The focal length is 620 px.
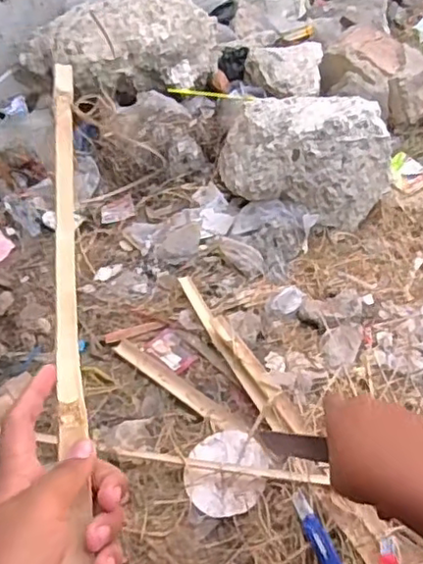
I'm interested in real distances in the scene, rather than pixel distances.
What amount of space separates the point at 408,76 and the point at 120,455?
989 millimetres

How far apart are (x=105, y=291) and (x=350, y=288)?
0.465m

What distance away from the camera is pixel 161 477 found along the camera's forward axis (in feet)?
3.060

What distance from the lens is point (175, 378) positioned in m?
1.052

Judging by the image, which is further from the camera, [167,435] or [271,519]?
[167,435]

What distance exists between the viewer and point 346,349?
41.28 inches

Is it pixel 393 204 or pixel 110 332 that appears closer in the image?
pixel 110 332

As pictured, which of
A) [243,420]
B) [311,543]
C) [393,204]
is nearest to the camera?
[311,543]

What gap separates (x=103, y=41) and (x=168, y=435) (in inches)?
35.76

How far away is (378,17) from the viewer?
5.635 feet

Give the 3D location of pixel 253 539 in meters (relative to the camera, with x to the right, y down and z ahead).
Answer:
(0.058, 0.349, 0.854)

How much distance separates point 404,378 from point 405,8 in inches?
49.53

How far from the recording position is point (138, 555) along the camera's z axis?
0.862 metres

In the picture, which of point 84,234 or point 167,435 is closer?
point 167,435

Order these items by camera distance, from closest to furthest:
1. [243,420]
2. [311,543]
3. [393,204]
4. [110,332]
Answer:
[311,543], [243,420], [110,332], [393,204]

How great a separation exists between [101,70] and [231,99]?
30.4cm

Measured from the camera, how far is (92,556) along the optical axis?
0.358 metres

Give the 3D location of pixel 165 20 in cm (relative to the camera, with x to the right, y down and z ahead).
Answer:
(-10.5, -59.8, 141.5)

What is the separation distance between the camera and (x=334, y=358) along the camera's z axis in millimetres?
1036

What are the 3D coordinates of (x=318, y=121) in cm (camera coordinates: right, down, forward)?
(20.1, -30.2, 115.6)

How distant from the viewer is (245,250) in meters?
1.203

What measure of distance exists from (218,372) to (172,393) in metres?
0.087

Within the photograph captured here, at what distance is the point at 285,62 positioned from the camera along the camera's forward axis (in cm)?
143.2
